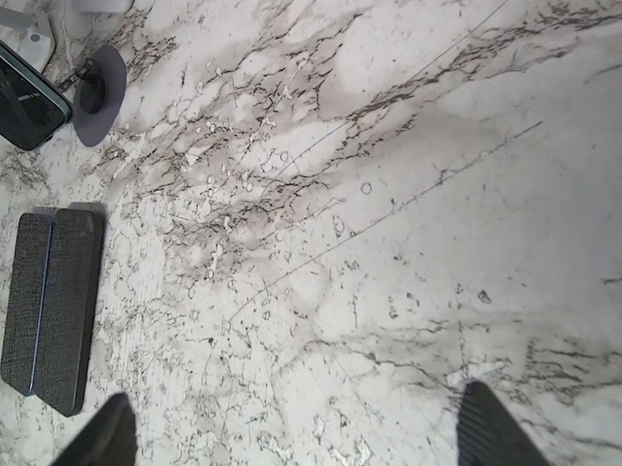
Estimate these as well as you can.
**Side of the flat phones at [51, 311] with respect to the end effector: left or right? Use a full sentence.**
Relative to the gripper, the flat phones at [51, 311] is on the left.

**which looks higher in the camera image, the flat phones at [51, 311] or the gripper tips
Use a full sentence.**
The flat phones at [51, 311] is higher in the camera image.

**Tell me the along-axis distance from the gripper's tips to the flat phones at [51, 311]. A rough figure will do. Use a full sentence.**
The forward distance from the fingertips along the gripper's axis to the flat phones at [51, 311] is 0.21 metres.

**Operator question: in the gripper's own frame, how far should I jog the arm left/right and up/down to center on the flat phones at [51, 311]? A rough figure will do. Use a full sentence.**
The alignment correction needed for the flat phones at [51, 311] in the gripper's frame is 0.18 metres to the left and 0.17 metres down.

